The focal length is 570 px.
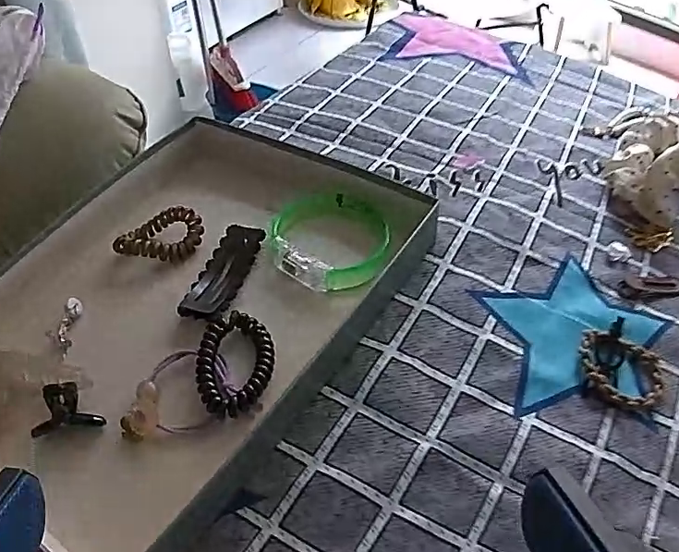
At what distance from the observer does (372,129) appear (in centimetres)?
46.8

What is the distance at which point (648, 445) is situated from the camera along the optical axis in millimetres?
270

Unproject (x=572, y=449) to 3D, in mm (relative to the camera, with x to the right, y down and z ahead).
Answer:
(124, 88, 270)

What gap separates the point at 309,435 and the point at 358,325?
66mm

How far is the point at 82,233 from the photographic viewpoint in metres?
0.366

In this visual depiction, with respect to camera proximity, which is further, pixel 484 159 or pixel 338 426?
pixel 484 159

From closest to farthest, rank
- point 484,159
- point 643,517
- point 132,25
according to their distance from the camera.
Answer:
point 643,517
point 484,159
point 132,25

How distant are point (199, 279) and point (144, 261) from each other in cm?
4.8

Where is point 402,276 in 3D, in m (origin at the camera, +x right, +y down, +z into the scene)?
(0.037, 0.000, 0.338)

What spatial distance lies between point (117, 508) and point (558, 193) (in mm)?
368

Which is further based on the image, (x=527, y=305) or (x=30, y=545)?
(x=527, y=305)

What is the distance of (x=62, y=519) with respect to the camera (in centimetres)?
24.2

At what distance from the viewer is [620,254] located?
0.363 meters

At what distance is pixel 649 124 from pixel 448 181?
0.187 m

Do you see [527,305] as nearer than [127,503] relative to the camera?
No

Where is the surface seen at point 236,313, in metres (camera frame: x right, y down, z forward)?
(-0.058, 0.021, 0.315)

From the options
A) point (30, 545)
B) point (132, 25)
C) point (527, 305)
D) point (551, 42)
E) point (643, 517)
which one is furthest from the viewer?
point (551, 42)

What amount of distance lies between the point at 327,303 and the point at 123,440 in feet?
0.462

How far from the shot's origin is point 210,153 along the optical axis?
0.426m

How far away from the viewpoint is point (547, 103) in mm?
513

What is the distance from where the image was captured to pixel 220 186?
0.411 m

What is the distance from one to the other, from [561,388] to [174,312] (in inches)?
9.08

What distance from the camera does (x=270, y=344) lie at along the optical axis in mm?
307
